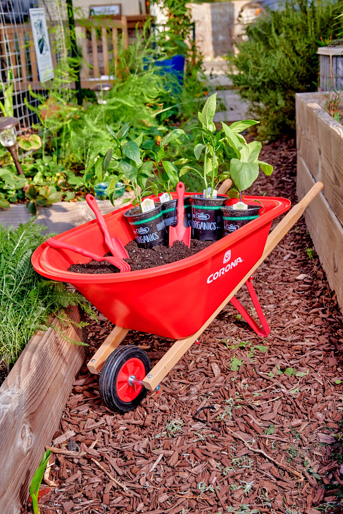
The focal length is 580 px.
Seen from the camera, the red hand trowel @ (x=180, y=226) lies at a depth of 1.6 m.
The distance from the camera to the black nursery pot @ (x=147, y=226) is 1.5 m.
Pixel (x=325, y=423) has a depth from the camera of 1.4 m.
Seen from the camera, pixel (x=314, y=421) lies at a depth of 1.4 m.
